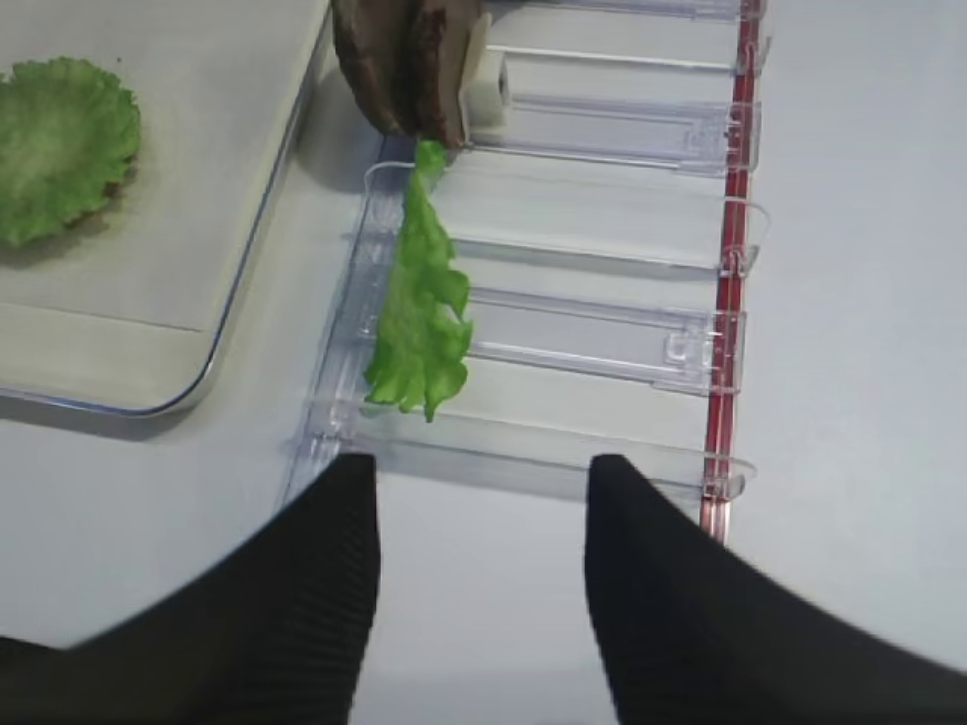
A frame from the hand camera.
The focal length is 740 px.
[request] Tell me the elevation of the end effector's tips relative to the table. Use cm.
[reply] Roughly 19.6 centimetres.
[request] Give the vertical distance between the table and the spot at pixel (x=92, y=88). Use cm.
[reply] Roughly 2.1 centimetres.
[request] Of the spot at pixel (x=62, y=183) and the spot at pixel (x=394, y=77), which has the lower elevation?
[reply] The spot at pixel (x=62, y=183).
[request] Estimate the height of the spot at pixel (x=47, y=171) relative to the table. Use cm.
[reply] Roughly 2.0 centimetres.
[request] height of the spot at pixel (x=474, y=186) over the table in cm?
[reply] Roughly 0.0 centimetres.
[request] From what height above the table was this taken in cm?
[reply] Roughly 31.8 centimetres.
